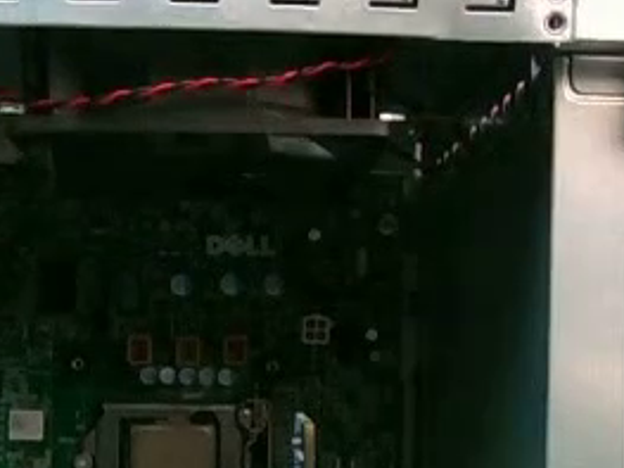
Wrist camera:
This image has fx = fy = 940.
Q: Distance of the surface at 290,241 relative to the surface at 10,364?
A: about 12 cm
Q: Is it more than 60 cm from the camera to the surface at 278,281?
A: no
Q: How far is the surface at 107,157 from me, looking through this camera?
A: about 27 cm
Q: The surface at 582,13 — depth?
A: about 22 cm
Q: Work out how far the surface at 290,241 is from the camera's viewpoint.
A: about 37 cm
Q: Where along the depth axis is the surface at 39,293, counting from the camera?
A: about 35 cm
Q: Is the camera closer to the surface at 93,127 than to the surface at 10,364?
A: yes
